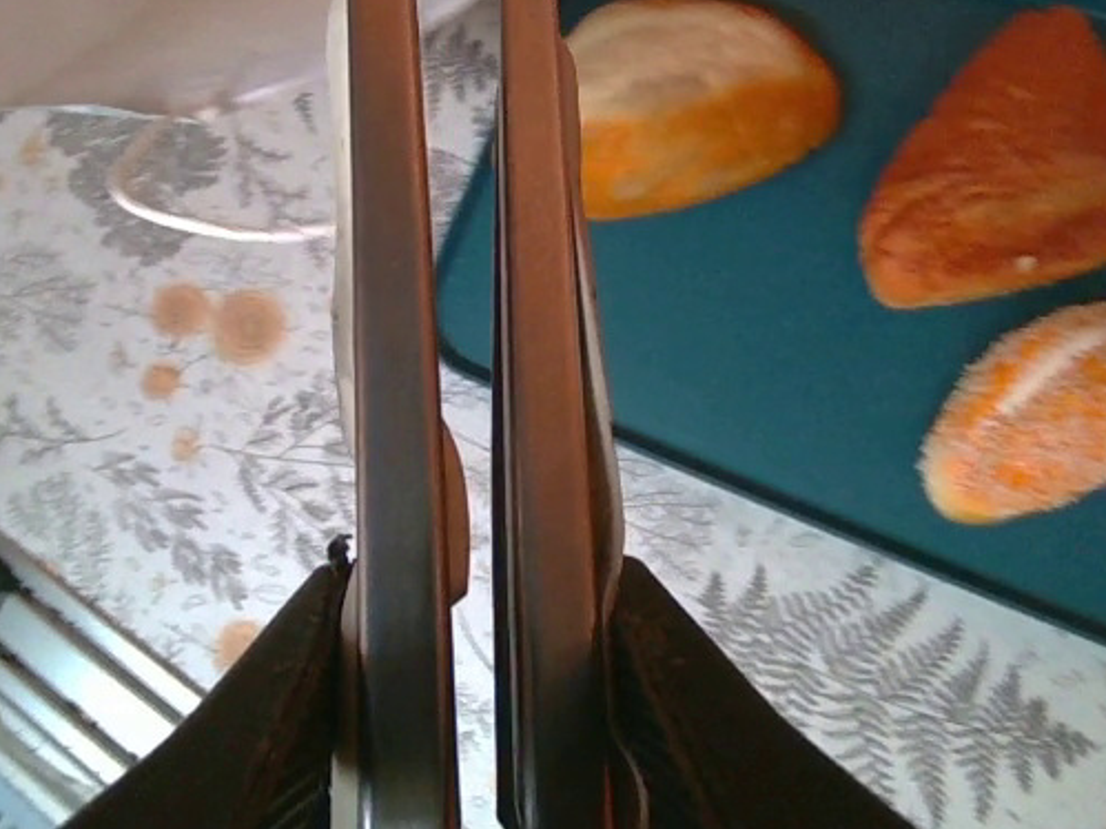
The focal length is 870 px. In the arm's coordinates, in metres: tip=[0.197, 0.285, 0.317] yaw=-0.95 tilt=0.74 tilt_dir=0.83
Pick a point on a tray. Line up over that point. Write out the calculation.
Tray: pixel (745, 353)
Spot straight below the gripper: (475, 602)
Error right in the picture ≈ 0.069 m
Error up in the picture ≈ 0.085 m
Picture right, in the arm's axes = (cos(yaw), sin(yaw)) = (cos(-0.95), sin(-0.95)) = (0.582, -0.813)
Picture up, in the arm's axes = (-sin(yaw), cos(yaw)) = (0.813, 0.582)
Move = error right · picture right + error up · picture up = 0.069 · (0.582, -0.813) + 0.085 · (0.813, 0.582) = (0.109, -0.007) m
Target = tip + move = (0.197, 0.285) + (0.109, -0.007) = (0.306, 0.278) m
Length of the move = √(0.109² + (-0.007)²) = 0.109 m
Already lined up (within 0.02 m)? 0.109 ≥ 0.02, so no
